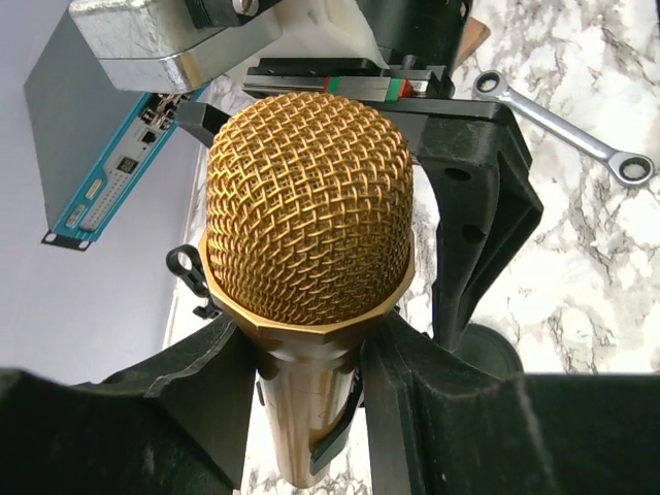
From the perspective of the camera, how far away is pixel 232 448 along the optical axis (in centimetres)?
9.1

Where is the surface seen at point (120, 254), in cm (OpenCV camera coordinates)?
(-34.7, 0.3, 65.4)

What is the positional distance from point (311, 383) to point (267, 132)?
7.0 cm

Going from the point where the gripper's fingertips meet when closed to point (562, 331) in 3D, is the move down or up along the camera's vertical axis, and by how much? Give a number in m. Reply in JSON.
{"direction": "down", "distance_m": 0.063}

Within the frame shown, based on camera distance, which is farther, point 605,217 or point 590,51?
point 590,51

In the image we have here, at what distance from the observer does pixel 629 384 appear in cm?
3.3

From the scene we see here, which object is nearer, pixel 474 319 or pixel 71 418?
pixel 71 418

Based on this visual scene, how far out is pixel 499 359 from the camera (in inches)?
16.65

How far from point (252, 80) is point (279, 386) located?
11.4 centimetres

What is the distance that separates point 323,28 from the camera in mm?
116

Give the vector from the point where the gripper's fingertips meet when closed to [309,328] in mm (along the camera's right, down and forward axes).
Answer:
(1, -2, -61)

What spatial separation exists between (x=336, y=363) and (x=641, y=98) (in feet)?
1.635

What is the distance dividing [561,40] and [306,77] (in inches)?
19.24

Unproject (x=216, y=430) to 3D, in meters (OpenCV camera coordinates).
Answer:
(-0.023, 0.035, 0.079)

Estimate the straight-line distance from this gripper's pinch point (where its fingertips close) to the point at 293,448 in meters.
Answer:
0.057

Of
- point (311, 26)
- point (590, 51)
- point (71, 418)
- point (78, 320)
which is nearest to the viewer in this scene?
point (71, 418)

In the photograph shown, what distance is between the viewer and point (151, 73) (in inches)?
4.03

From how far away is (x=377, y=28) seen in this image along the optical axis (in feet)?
0.490

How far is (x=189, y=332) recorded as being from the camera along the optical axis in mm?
687

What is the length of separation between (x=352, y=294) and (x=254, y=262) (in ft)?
0.072

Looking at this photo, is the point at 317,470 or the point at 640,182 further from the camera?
the point at 640,182

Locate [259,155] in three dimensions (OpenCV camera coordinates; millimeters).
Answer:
(-14, -18, 76)

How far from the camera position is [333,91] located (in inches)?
5.23

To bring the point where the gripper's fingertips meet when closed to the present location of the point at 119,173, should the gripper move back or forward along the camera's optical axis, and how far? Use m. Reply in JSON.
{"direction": "forward", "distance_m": 0.236}

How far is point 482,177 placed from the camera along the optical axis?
0.110m

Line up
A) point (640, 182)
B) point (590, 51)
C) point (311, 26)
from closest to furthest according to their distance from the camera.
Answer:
point (311, 26)
point (640, 182)
point (590, 51)

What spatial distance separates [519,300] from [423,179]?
0.637ft
